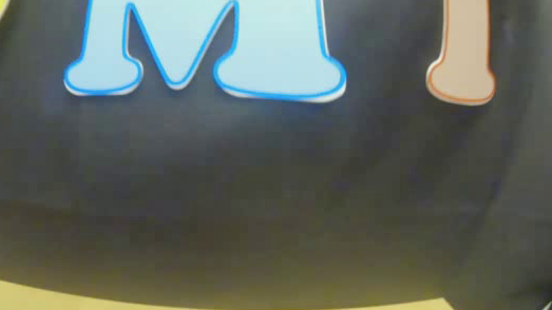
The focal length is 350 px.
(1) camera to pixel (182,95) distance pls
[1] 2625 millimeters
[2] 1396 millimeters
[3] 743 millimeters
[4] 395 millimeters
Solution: 4
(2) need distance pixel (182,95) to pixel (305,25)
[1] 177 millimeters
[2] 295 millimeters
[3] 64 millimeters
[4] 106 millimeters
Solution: 1
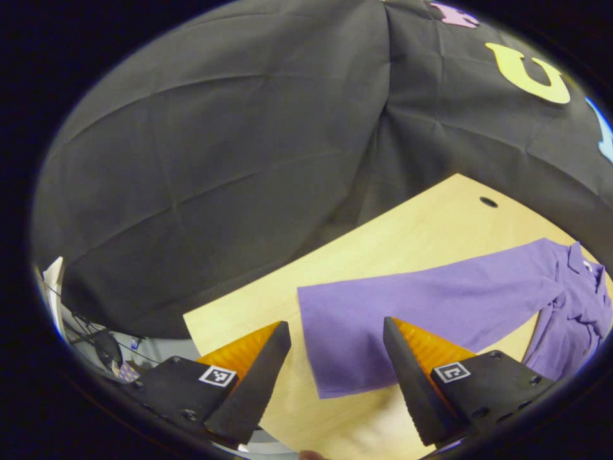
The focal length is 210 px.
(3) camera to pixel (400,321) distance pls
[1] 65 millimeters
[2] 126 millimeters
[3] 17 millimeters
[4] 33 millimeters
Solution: 2
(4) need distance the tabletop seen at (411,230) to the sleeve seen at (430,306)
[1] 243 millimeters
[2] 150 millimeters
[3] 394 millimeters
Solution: 2
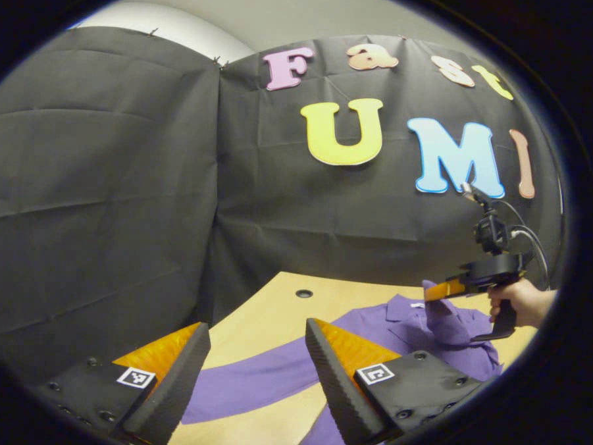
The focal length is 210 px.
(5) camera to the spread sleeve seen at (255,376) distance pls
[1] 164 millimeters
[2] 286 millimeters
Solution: 2
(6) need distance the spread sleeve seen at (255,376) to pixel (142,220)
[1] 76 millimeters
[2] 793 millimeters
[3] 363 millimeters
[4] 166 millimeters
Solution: 2
